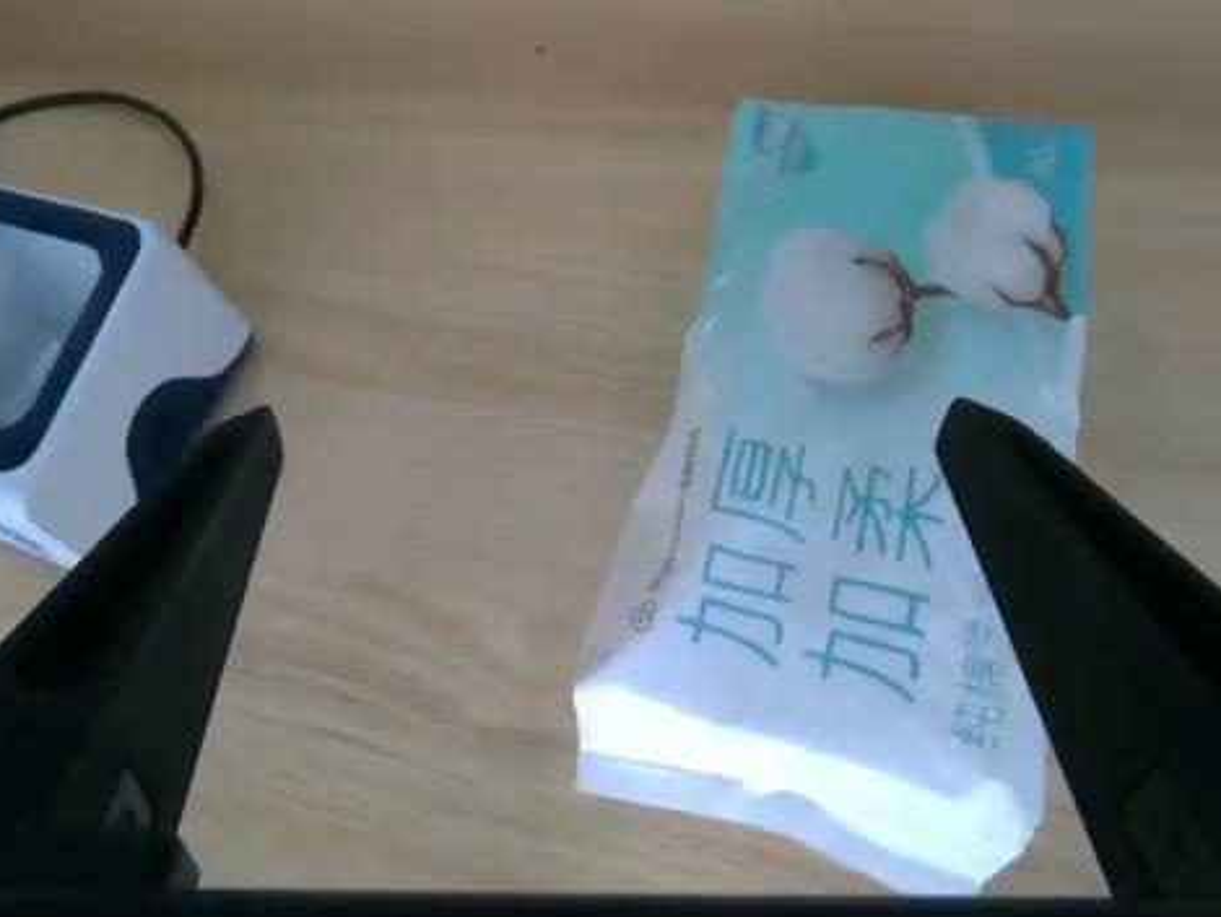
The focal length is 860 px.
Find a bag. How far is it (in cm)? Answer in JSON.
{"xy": [801, 697], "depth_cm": 19.2}
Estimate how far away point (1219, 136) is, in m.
0.313
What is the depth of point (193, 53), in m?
0.429
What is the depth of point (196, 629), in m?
0.092
